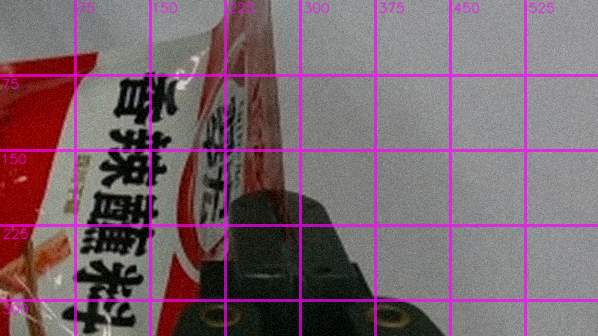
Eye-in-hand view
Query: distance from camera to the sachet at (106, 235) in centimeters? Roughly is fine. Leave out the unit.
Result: 19
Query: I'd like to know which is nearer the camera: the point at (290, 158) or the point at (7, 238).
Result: point at (7, 238)
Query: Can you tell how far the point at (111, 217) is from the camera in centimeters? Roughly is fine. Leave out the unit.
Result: 19
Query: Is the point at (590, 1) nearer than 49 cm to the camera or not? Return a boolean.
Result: true
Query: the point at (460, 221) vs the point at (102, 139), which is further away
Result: point at (460, 221)
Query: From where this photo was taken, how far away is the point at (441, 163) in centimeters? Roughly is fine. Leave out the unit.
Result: 28
